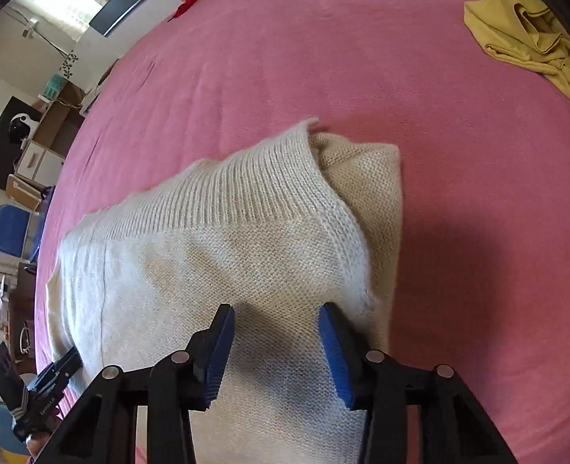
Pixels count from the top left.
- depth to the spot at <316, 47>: 18.9 cm.
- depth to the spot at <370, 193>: 11.9 cm.
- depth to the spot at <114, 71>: 81.5 cm.
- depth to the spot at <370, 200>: 11.8 cm.
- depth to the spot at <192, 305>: 13.6 cm.
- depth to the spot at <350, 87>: 15.7 cm.
